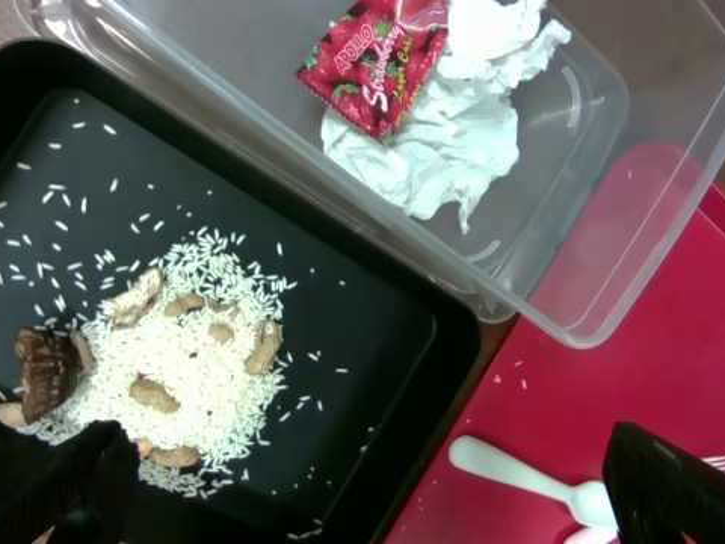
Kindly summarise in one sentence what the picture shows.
The picture shows a black tray of rice-like grains and peanuts next to a clear container of crumpled paper and a red packet, with white plastic cutlery on a red surface.
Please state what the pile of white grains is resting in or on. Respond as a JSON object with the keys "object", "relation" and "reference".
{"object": "pile of white grains", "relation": "in", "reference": "black tray"}
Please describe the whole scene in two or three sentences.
A black tray holds a heap of white rice-like grains mixed with several peanuts in their shells and a dark brown object, with loose grains scattered around the heap. Beside it, a clear plastic container holds crumpled white paper and a red strawberry-themed packet. A white plastic spoon lies on a red surface, and dark gripper parts are visible at the lower edges of the picture.
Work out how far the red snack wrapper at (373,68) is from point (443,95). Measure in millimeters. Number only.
46
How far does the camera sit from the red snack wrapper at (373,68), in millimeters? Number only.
251
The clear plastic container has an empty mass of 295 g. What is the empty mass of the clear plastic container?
295 g
